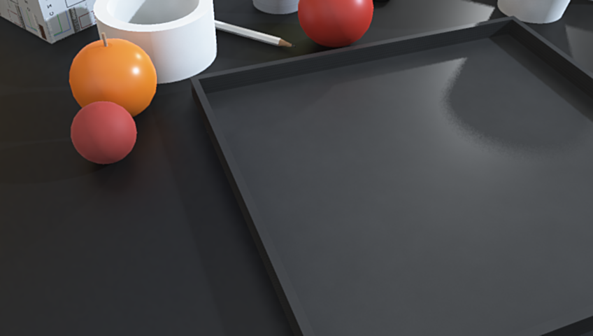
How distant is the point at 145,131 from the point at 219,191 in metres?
0.088

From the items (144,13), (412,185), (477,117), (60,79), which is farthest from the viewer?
(144,13)

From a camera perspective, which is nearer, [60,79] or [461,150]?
[461,150]

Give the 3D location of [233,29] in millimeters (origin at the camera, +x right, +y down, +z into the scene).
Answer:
(-59, -129, 540)

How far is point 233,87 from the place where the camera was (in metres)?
0.472

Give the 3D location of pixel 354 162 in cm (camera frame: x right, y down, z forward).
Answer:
(4.0, -0.4, 40.6)

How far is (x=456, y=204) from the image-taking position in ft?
1.237

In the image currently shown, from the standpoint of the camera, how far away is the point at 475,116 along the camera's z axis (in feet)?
1.471

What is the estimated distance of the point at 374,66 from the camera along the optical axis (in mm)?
500

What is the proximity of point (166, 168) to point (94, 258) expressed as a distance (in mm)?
86

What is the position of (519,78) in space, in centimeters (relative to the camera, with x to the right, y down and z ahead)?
(18.8, -7.5, 48.9)

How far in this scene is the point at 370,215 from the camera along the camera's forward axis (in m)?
0.369

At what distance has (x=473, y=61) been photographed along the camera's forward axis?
1.668ft

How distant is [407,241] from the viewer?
0.353 meters

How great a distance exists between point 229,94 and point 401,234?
18.8 cm

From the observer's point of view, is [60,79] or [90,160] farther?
[60,79]

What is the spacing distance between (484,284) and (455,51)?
25.8cm

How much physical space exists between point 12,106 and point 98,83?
10.0 centimetres

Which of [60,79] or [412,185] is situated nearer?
[412,185]

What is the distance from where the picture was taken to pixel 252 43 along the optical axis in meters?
0.532

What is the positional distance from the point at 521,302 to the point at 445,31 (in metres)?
0.277

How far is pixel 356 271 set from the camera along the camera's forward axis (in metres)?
0.335

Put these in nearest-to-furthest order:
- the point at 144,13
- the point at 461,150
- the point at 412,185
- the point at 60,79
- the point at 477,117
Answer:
the point at 412,185 → the point at 461,150 → the point at 477,117 → the point at 60,79 → the point at 144,13
